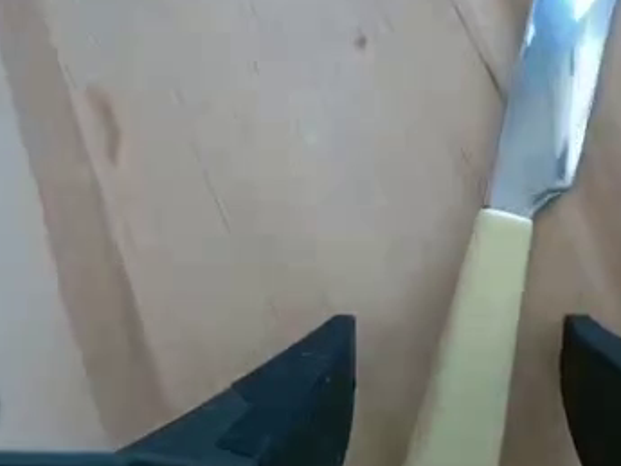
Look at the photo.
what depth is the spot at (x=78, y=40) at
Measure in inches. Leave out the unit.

4

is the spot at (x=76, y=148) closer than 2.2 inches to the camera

No.

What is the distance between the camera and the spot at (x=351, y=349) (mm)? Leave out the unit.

95

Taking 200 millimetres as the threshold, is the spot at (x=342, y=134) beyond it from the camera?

No.

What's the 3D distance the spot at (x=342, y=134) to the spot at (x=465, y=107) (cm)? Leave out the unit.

2

